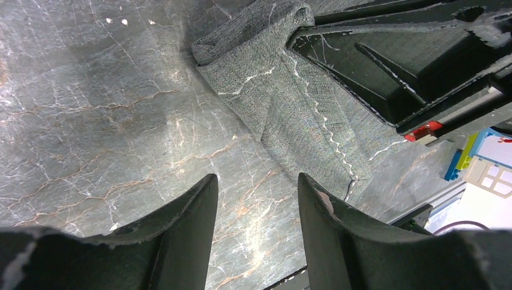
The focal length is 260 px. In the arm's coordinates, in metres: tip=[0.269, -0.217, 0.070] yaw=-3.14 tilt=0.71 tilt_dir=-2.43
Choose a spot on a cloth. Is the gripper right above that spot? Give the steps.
Cloth: pixel (322, 135)
Going straight down, the gripper lands at: (212, 141)
Gap right in the picture ≈ 0.107 m
Gap up in the picture ≈ -0.017 m (measured in the arm's xy plane; from this camera angle, the point appears above the landing spot)
Picture right, in the arm's axes = (cos(yaw), sin(yaw)) = (cos(-3.14), sin(-3.14)) = (-1.000, -0.002)
Picture up, in the arm's axes = (-sin(yaw), cos(yaw)) = (0.002, -1.000)
Move = gap right × picture right + gap up × picture up = 0.107 × (-1.000, -0.002) + (-0.017) × (0.002, -1.000) = (-0.107, 0.017) m
Target = tip + move = (0.269, -0.217) + (-0.107, 0.017) = (0.162, -0.200) m
Distance to move = √((-0.107)² + 0.017²) = 0.108 m
Lined up (within 0.02 m)? 0.108 ≥ 0.02, so no
